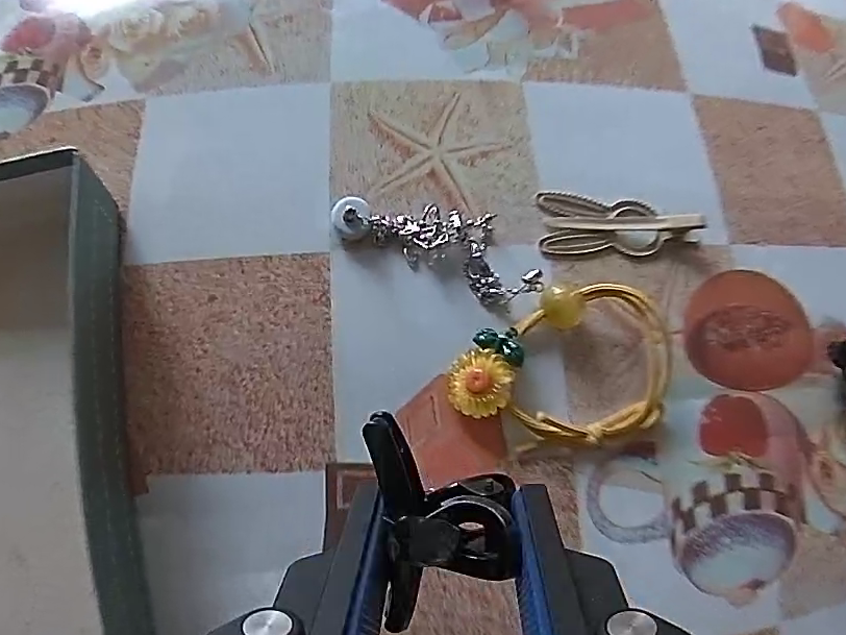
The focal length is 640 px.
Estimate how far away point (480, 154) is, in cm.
20.3
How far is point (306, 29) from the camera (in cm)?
21.0
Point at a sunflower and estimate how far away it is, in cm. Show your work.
Pixel: (482, 382)
Edge pixels: (472, 416), (487, 349)
Size in pixels = sqrt((487 - 472)^2 + (416 - 349)^2) = 69 px
Actual size ≈ 1.9 cm
Depth = focal length * actual size / size in pixels = 640 * 1.9 / 69 = 17.6 cm
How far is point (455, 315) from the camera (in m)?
0.188
